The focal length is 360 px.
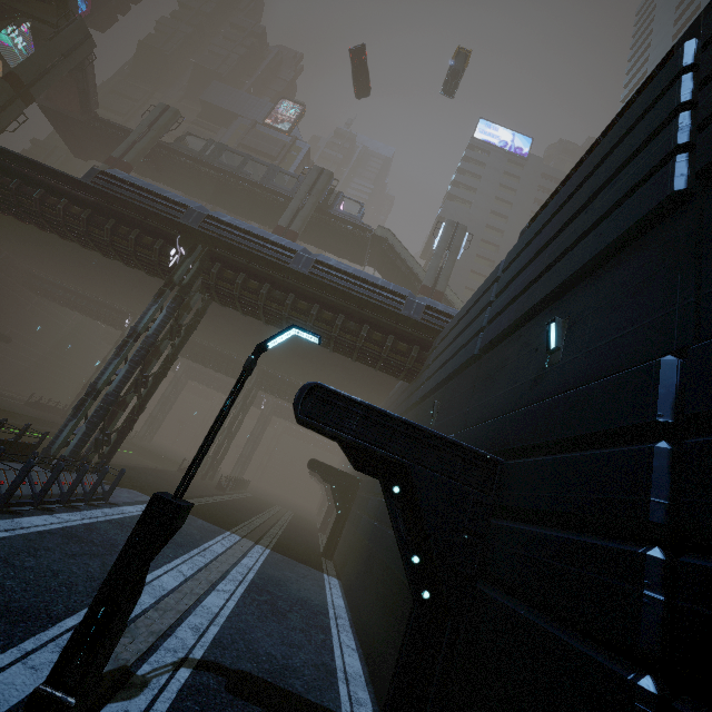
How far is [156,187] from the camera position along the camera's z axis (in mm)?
18891

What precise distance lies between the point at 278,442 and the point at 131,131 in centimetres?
5364

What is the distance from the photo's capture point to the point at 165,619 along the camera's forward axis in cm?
713

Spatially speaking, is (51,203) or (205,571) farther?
(51,203)

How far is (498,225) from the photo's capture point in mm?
54062

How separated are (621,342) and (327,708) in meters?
7.99

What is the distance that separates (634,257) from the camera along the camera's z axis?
514 centimetres

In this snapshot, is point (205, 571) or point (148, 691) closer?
point (148, 691)

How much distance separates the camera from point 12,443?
519 inches

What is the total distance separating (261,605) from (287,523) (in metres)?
20.7

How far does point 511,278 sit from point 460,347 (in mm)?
3089

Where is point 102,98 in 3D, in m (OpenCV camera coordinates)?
(-48.12, -48.97, 67.69)

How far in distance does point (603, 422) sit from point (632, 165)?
4.58 metres

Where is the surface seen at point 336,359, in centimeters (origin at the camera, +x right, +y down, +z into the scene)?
(-143, 29, 2622)

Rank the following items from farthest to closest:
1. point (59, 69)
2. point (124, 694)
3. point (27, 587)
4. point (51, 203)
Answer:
point (59, 69), point (51, 203), point (27, 587), point (124, 694)

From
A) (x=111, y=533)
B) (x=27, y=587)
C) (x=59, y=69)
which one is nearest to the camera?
(x=27, y=587)

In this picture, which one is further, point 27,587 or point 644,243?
point 27,587

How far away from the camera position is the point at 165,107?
114ft

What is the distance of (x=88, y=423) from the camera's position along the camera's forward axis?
1502 cm

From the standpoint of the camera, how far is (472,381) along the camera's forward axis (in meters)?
10.0

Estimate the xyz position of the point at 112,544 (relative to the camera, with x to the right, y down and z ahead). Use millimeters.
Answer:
(-6652, 5160, 9742)

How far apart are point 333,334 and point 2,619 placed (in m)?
14.0

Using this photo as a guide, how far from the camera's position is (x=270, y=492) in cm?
5825
